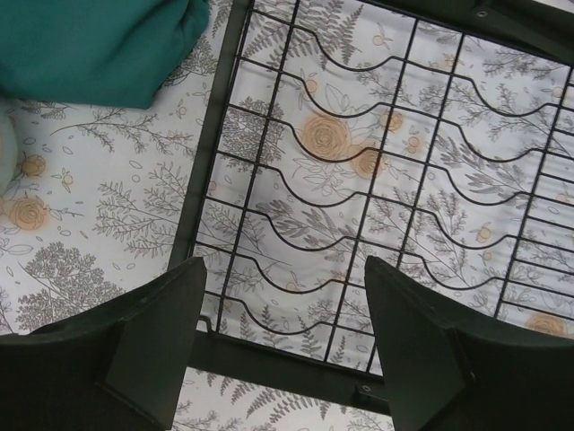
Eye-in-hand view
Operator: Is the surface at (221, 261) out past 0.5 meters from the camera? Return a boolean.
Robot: false
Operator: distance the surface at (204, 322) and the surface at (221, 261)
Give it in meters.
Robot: around 0.054 meters
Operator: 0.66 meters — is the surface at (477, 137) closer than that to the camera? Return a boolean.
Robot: true
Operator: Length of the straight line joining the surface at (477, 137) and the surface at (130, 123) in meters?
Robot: around 0.287 meters
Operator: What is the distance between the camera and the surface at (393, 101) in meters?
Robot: around 0.288 meters
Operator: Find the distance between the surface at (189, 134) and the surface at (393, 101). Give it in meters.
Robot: around 0.168 meters
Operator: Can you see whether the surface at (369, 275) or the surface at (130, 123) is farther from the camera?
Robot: the surface at (130, 123)
